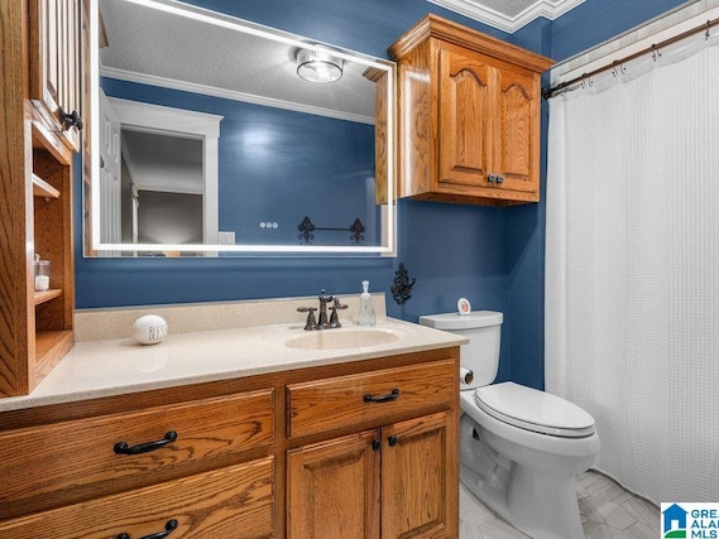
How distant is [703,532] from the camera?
4.58 feet

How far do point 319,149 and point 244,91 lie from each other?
37 centimetres

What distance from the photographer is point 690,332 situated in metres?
1.54

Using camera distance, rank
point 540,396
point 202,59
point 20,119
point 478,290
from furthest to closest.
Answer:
point 478,290, point 540,396, point 202,59, point 20,119

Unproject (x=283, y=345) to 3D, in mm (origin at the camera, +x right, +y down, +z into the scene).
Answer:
(-247, 246, 1252)

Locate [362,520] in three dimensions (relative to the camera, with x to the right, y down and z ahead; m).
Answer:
(0.01, 0.74, 1.14)

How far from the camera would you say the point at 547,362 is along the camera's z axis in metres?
2.06

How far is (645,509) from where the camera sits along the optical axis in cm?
168

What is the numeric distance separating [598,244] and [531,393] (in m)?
0.78

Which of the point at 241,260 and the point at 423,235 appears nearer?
the point at 241,260

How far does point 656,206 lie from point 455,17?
1.33m

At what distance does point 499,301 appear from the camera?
2.24m

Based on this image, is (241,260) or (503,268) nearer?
(241,260)

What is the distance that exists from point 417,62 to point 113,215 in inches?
54.1

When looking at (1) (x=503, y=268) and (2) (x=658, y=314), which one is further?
(1) (x=503, y=268)

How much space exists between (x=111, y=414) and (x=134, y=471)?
136 millimetres

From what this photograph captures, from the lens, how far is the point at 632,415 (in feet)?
5.72

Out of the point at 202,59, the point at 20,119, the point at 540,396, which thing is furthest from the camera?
the point at 540,396

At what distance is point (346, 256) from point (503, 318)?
1.06 metres

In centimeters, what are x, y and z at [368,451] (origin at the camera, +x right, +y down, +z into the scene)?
(3, 54, 114)

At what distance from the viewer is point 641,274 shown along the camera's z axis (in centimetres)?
170

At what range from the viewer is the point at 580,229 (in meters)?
1.94

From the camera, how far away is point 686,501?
1.56m
